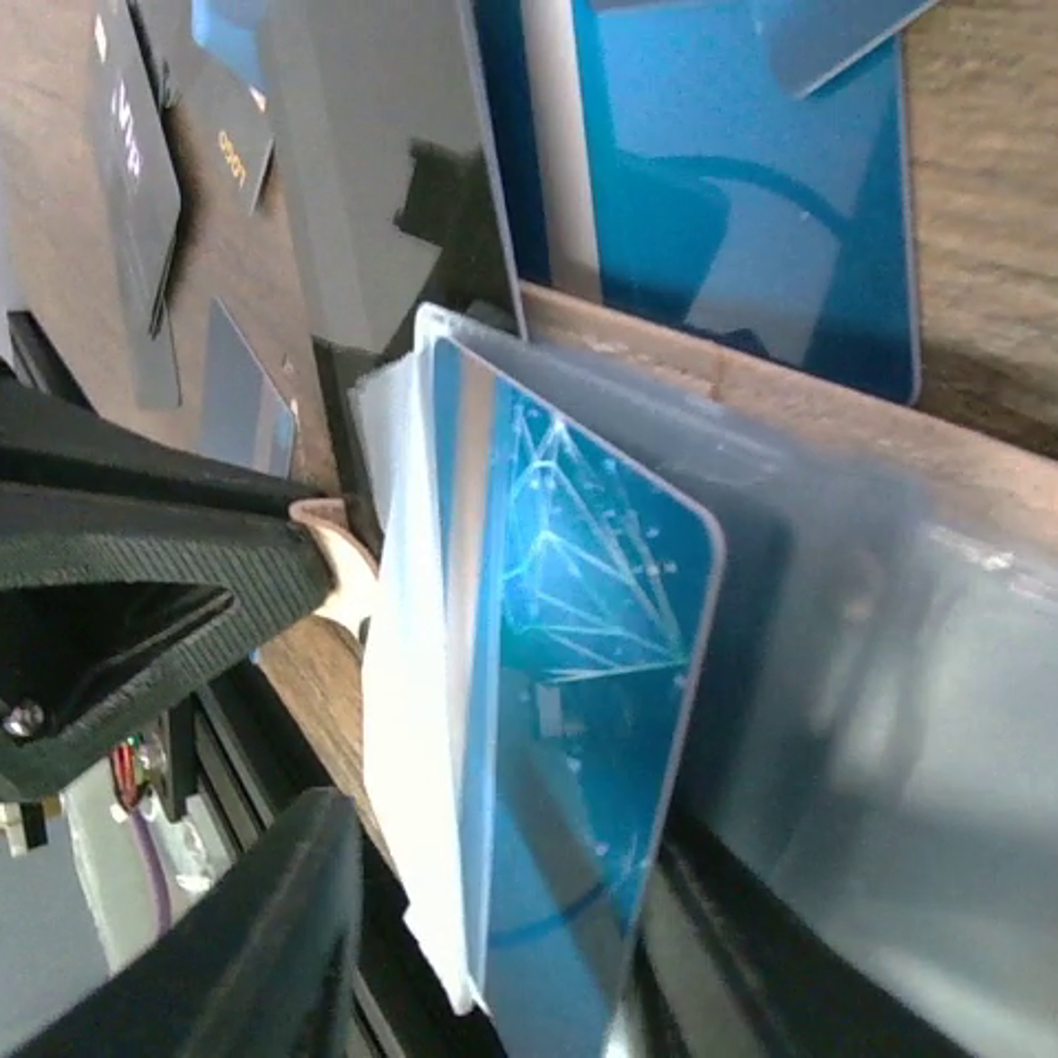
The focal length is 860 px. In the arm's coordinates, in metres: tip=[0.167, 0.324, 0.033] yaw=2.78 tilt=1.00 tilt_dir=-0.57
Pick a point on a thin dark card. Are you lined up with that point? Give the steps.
Thin dark card: at (230, 115)
Going straight down, the gripper lands at: (542, 818)
Offset right in the image ≈ -0.123 m
Offset up in the image ≈ 0.096 m
Image right, in the arm's axes = (cos(yaw), sin(yaw)) = (cos(2.78), sin(2.78)) = (-0.935, 0.354)
Image up, in the arm's axes = (-sin(yaw), cos(yaw)) = (-0.354, -0.935)
Move = offset right × image right + offset up × image up = -0.123 × (-0.935, 0.354) + 0.096 × (-0.354, -0.935) = (0.081, -0.133) m
Target = tip + move = (0.167, 0.324) + (0.081, -0.133) = (0.248, 0.191) m
Length of the move = √(0.081² + (-0.133)²) = 0.156 m
Lined up (within 0.02 m)? 0.156 ≥ 0.02, so no
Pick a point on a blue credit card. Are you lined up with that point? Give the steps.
Blue credit card: at (710, 203)
Going straight down, the gripper lands at: (542, 818)
Offset right in the image ≈ 0.006 m
Offset up in the image ≈ 0.066 m
Image right, in the arm's axes = (cos(yaw), sin(yaw)) = (cos(2.78), sin(2.78)) = (-0.935, 0.354)
Image up, in the arm's axes = (-sin(yaw), cos(yaw)) = (-0.354, -0.935)
Move = offset right × image right + offset up × image up = 0.006 × (-0.935, 0.354) + 0.066 × (-0.354, -0.935) = (-0.029, -0.060) m
Target = tip + move = (0.167, 0.324) + (-0.029, -0.060) = (0.138, 0.264) m
Length of the move = √((-0.029)² + (-0.060)²) = 0.067 m
Lined up (within 0.02 m)? 0.067 ≥ 0.02, so no
